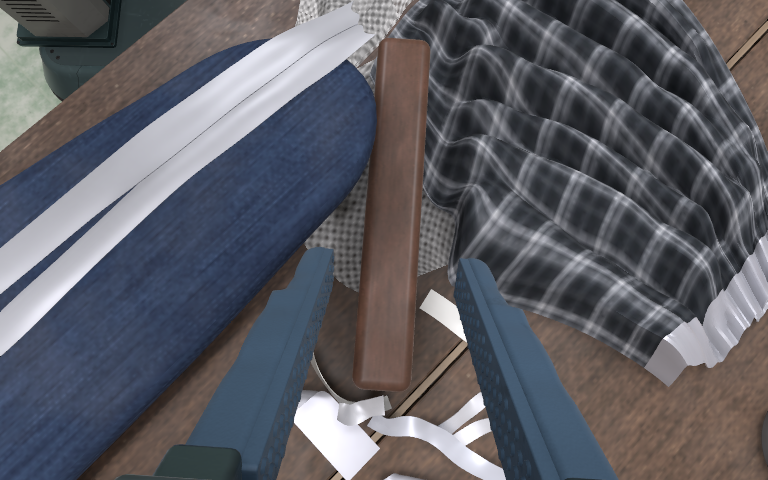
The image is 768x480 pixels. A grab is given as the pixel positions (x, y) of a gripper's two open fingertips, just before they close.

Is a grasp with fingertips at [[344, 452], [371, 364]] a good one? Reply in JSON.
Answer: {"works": true}

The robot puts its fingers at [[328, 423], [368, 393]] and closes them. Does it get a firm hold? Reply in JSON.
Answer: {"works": false, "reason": "finger_hits_object"}

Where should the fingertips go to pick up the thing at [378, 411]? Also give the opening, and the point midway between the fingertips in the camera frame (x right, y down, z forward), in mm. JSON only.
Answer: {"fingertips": [[352, 442], [363, 376]], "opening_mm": 43, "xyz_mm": [-17, 115, 284]}

